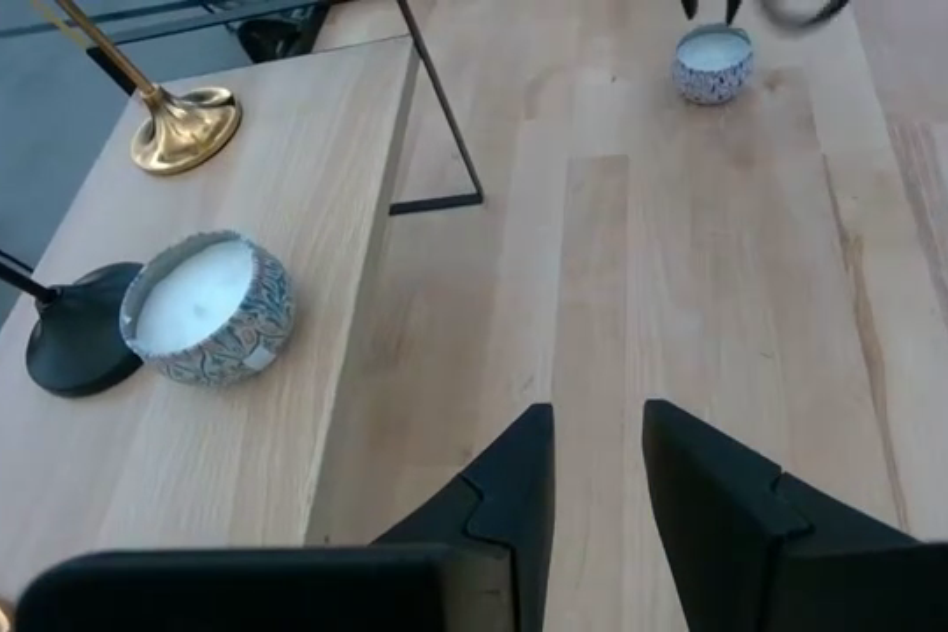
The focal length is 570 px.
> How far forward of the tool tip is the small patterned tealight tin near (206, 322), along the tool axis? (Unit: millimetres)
99 mm
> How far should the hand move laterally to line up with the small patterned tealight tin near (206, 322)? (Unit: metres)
Left by 0.134 m
